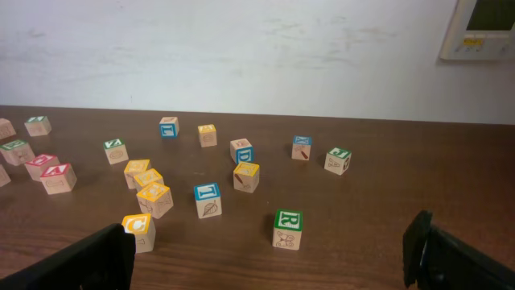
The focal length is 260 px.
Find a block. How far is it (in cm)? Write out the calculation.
Pixel: (138, 222)
Endpoints: (134, 215), (148, 251)
Size in pixels = sqrt((148 - 134)^2 + (251 - 215)^2) = 39 px
Actual size ≈ 4.3 cm
Depth = focal length * actual size / size in pixels = 260 * 4.3 / 39 = 28.7 cm
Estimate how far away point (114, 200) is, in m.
0.363
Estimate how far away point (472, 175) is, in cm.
43.1
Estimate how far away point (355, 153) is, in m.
0.487
